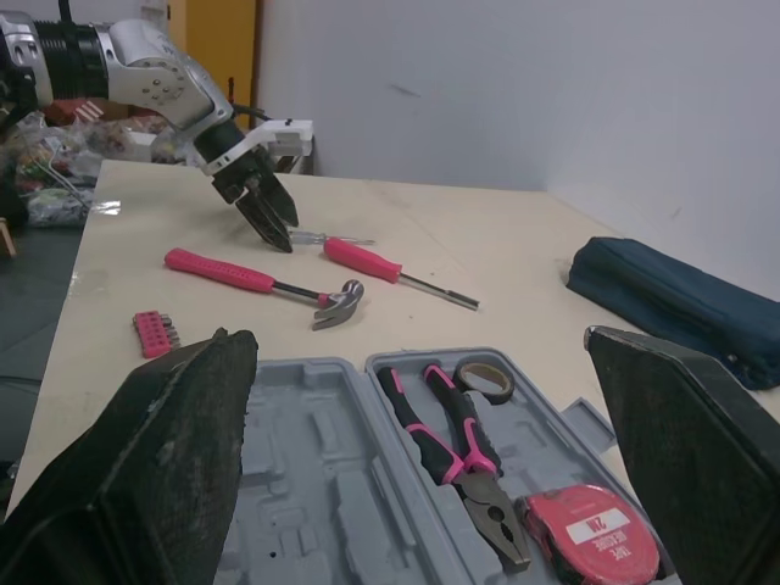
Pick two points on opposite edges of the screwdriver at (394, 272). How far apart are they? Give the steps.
Physical size ≈ 17.1 cm
Opposite edges: (324, 245), (478, 306)
Size in the image = sqrt((478 - 324)^2 + (306 - 245)^2) = 166 px
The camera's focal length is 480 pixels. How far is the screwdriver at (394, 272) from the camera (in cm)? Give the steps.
Distance = focal length * physical size / size in the image = 480 * 17.1 / 166 = 49.4 cm
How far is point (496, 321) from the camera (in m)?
0.47
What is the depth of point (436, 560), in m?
0.22
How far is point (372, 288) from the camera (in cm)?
47.7
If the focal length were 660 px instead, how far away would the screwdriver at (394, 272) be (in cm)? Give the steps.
Distance = focal length * physical size / size in the image = 660 * 17.1 / 166 = 68.0 cm
